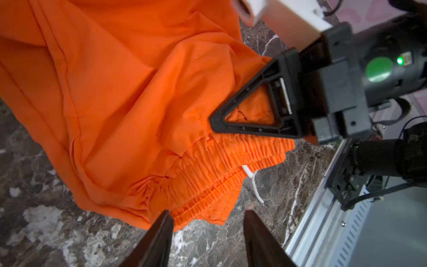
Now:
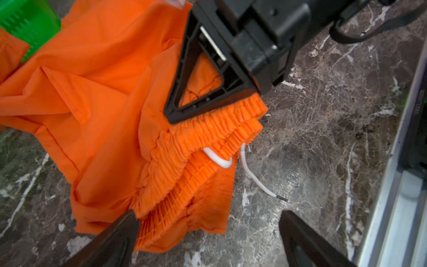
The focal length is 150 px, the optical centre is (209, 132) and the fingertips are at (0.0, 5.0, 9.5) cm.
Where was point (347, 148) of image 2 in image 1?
[303, 166]
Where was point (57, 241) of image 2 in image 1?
[8, 208]
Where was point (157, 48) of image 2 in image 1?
[181, 16]
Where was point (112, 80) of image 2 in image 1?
[113, 26]
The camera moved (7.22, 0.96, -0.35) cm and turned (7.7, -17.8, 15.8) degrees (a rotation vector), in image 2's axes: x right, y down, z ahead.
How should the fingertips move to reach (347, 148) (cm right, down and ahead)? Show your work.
Same point in image 1: (303, 166)
Lens distortion: small
With the camera's turn undone = (303, 166) rotated by (-7.7, 17.8, -15.8) degrees = (405, 158)
Shift in x = 405 − 347 = 58 px
Pixels from centre = 405 − 209 = 196 px
Depth = (focal length × move right − pixels from centre × move ahead) ÷ shift = (150 × 7.22 − 196 × (-0.35)) ÷ 58 = (1083 − (-68.6)) ÷ 58 = 1151.6 ÷ 58 = 19.9 cm
Right of the camera = (x − centre x) × depth ÷ focal length = (347 − 209) × 19.9 ÷ 150 = 18.3 cm
Down from the camera = (y − centre y) × depth ÷ focal length = (148 − 132) × 19.9 ÷ 150 = 2.1 cm
From the fingertips = (right, down, depth) − fingertips = (18.3, 2.1, 19.9) − (0.0, 5.0, 9.5) = (18.3, -2.9, 10.4) cm
Between the fingers? no
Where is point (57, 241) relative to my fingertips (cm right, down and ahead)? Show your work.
Same point in image 1: (8, 208)
Lens distortion: small
With the camera's turn undone = (8, 208) rotated by (-7.7, 17.8, -15.8) degrees = (114, 248)
Shift in x = 114 − 57 = 57 px
Pixels from centre = 114 − 209 = -95 px
Depth = (focal length × move right − pixels from centre × move ahead) ÷ shift = (150 × 7.22 − (-95) × (-0.35)) ÷ 57 = (1083 − 33.25) ÷ 57 = 1049.75 ÷ 57 = 18.4 cm
Right of the camera ≈ -18.8 cm
Down from the camera ≈ 12.6 cm
From the fingertips = (right, down, depth) − fingertips = (-18.8, 12.6, 18.4) − (0.0, 5.0, 9.5) = (-18.8, 7.6, 8.9) cm
Between the fingers? no
